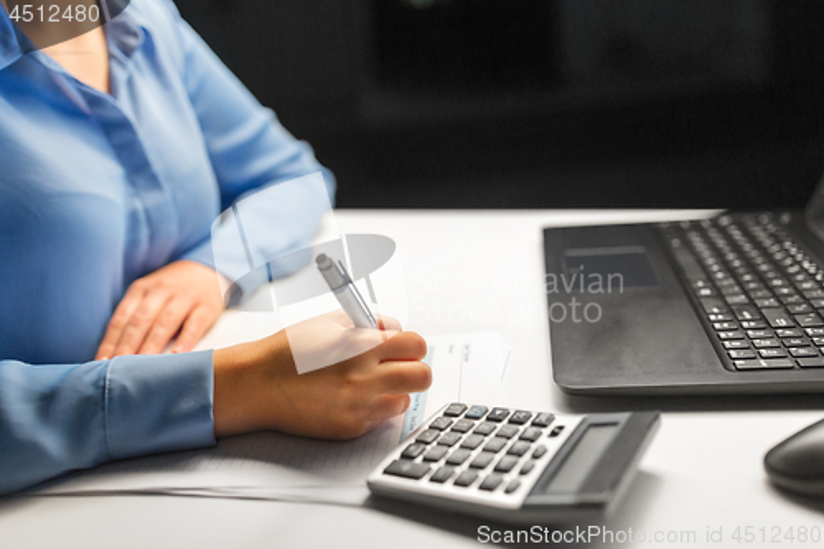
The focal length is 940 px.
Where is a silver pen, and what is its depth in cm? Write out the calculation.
Position in the image: (346, 292)
Edge pixels: (320, 254), (369, 327)
Span in the image = √((369 − 320)² + (327 − 254)²) = 88 px
Physical span ≈ 5.1 cm
Distance from the camera = focal length × physical span ÷ span in the image = 940 × 5.1 ÷ 88 = 54.5 cm
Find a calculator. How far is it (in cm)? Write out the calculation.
Position in the image: (516, 462)
Edge pixels: (368, 478), (645, 449)
Span in the image = √((645 − 368)² + (478 − 449)²) = 279 px
Physical span ≈ 15.1 cm
Distance from the camera = focal length × physical span ÷ span in the image = 940 × 15.1 ÷ 279 = 50.9 cm
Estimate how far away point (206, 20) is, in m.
0.76
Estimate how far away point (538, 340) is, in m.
0.70
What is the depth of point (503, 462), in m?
0.51
